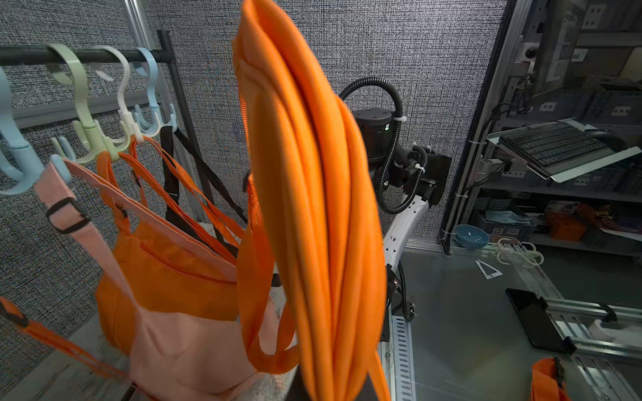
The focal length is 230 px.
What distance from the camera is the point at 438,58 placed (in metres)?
0.604

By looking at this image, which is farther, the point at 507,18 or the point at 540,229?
the point at 540,229

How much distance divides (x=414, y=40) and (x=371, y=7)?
5.28 inches

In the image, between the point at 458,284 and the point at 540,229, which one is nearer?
the point at 458,284

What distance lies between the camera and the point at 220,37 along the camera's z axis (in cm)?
68.6

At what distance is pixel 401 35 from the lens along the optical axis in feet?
1.962

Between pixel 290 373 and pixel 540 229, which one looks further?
pixel 540 229

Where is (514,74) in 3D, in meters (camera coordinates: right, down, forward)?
(0.478, -0.291, 0.564)

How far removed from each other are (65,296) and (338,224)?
0.879 meters

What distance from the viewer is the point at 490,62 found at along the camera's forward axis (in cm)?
58.3

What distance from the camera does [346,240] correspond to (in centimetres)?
6.5

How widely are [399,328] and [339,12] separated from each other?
2.569 ft

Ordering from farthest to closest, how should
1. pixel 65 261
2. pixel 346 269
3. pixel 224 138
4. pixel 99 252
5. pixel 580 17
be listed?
pixel 224 138, pixel 65 261, pixel 580 17, pixel 99 252, pixel 346 269

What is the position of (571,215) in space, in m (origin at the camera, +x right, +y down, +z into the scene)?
(2.086, 0.119, 1.868)

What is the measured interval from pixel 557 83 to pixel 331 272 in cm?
76.6

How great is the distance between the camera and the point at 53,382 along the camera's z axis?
0.493 m

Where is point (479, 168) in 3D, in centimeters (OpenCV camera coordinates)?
(48.1, -9.0, 69.1)

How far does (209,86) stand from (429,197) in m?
0.728

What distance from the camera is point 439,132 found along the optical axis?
0.687 metres

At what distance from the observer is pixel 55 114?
0.538 meters

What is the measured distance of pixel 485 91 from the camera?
603mm

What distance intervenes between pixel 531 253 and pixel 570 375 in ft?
1.127

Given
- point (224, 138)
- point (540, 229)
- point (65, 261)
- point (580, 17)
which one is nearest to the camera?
point (580, 17)
